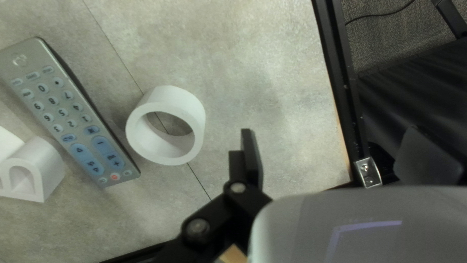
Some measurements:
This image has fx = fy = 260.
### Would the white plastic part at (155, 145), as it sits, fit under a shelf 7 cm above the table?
Yes.

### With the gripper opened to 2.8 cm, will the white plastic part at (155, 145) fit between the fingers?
No.

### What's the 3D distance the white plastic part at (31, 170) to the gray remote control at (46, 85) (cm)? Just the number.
8.4

